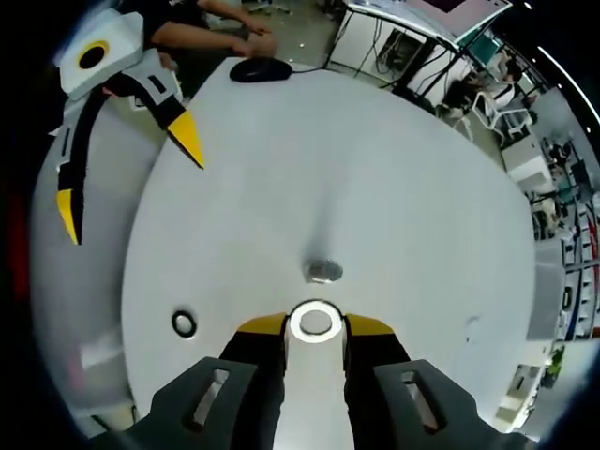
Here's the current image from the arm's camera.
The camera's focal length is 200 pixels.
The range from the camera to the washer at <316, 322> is 0.213 metres.
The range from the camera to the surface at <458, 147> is 0.336 metres.
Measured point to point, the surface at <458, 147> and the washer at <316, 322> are 0.473 metres apart.
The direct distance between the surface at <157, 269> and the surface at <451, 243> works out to 0.439 metres.
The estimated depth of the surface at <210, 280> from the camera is 0.202 metres.
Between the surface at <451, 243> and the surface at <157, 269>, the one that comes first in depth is the surface at <157, 269>.
